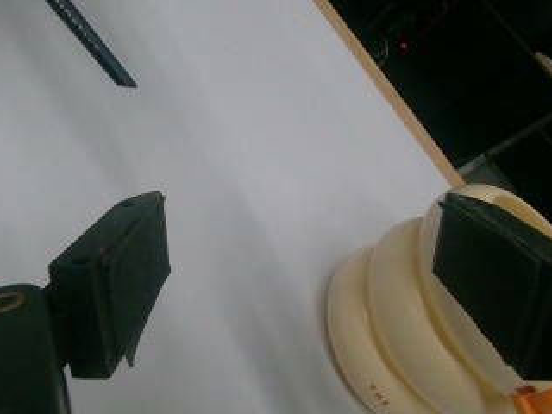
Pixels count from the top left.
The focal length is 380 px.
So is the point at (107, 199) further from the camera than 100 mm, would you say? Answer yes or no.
yes
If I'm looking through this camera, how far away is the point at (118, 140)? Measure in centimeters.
19.4 cm
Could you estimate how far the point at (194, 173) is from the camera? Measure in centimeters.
21.1 cm
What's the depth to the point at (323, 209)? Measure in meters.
0.257 m
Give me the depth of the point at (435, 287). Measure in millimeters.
147 mm
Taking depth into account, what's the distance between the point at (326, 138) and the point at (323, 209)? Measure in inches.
3.1 in
